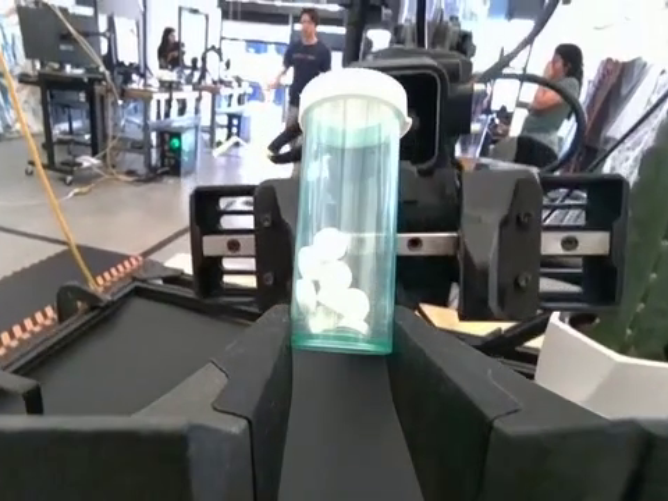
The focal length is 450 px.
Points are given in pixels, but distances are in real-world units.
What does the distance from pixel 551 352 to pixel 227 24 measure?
515.4 centimetres

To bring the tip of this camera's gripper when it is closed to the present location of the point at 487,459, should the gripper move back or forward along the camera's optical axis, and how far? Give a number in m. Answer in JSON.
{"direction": "back", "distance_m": 0.049}

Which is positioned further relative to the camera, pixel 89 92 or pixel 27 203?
pixel 89 92

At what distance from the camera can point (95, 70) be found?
4.009m

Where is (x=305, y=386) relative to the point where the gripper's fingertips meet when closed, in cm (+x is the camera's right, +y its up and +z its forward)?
(-3.6, -14.2, 42.7)

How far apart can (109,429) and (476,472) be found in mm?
51

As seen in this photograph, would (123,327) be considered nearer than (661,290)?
No

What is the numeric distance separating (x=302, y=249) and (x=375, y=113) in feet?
0.119

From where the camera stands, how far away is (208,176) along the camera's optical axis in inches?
180.59

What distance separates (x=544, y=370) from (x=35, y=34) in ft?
15.333

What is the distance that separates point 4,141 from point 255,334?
5927 millimetres

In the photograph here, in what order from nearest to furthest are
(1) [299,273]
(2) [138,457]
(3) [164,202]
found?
(2) [138,457]
(1) [299,273]
(3) [164,202]

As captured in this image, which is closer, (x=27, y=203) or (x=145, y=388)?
(x=145, y=388)

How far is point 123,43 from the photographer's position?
4.297 meters

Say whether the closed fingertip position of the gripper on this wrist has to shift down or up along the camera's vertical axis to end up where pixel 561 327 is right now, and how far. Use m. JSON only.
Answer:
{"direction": "down", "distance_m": 0.059}

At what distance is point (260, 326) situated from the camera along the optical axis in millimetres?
94

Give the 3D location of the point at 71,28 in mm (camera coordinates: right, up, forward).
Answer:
(-2222, 1882, 3629)

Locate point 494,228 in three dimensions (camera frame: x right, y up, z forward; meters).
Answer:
(0.058, 0.008, 0.170)

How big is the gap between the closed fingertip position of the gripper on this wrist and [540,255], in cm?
12.5

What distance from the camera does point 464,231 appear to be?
170 millimetres

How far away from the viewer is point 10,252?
98.21 inches

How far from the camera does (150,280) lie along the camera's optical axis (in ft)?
2.246

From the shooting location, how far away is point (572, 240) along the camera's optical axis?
0.641ft

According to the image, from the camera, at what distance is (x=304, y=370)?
1.847 ft

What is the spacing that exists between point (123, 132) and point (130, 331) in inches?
176.98

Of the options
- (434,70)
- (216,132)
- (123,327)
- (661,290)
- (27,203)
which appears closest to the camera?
(434,70)

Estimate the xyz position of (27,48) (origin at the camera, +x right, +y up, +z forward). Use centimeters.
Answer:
(-267.8, 177.1, 370.3)
